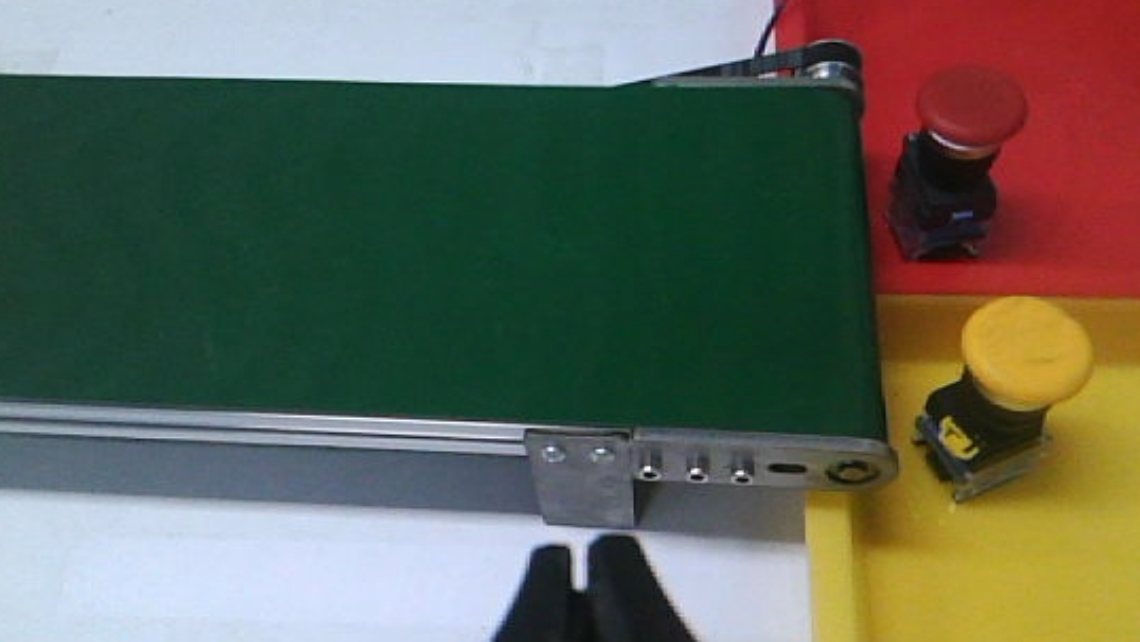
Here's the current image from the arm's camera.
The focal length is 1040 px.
> Set the gripper width for the yellow button at (1028, 352): how wide is it? (in cm) Roughly is fine. Leave out the unit.
4
> What's the spatial distance between the red button at (971, 107) and the yellow button at (1028, 352)? (in cm) Roughly is fine. Leave out the unit.
10
